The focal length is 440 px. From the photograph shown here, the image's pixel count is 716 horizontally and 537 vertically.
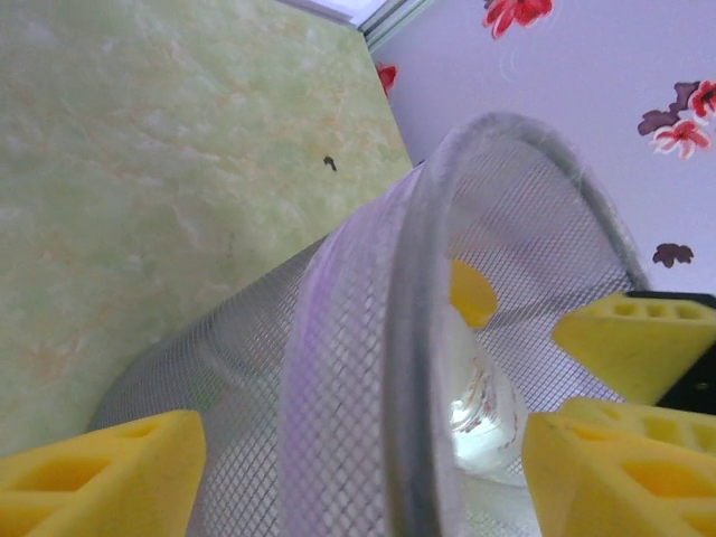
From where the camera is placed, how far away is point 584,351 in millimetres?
201

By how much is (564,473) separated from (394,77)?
754mm

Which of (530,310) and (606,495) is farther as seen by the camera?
(530,310)

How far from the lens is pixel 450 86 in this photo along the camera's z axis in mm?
684

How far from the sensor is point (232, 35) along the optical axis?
475mm

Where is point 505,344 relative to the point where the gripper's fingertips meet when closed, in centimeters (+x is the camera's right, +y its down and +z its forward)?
(9.3, 1.9, 18.7)

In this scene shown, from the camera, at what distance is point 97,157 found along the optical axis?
1.085ft

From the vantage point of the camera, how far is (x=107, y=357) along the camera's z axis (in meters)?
0.296

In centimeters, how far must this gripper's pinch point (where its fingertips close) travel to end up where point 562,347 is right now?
14.4

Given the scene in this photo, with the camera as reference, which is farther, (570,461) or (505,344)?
(505,344)

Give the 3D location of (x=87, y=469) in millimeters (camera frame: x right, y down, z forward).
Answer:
(-45, 33, 72)

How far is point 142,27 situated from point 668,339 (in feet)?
1.514

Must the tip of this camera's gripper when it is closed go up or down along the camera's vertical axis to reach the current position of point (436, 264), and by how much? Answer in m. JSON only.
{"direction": "up", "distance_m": 0.031}

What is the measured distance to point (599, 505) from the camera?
0.066 metres

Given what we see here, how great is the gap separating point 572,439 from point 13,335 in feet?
1.011

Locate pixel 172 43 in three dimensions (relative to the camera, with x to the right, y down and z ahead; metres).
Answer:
(-0.176, -0.214, 0.415)

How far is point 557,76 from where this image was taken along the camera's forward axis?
1.937 feet

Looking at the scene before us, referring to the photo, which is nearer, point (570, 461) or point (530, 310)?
point (570, 461)

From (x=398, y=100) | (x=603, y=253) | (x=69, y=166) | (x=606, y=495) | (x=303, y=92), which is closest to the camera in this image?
(x=606, y=495)

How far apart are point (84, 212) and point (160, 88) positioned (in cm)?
14.3

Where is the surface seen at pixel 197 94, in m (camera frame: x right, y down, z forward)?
(-0.153, -0.166, 0.417)

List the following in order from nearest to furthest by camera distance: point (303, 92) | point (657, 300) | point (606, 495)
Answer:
1. point (606, 495)
2. point (657, 300)
3. point (303, 92)

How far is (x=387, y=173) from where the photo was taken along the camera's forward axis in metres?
0.615

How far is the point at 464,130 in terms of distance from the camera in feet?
0.424

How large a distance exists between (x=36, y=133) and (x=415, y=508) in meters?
0.357

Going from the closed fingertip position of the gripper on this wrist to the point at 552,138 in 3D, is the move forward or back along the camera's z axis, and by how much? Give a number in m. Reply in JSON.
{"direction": "forward", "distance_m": 0.098}

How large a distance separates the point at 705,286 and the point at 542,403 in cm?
42.4
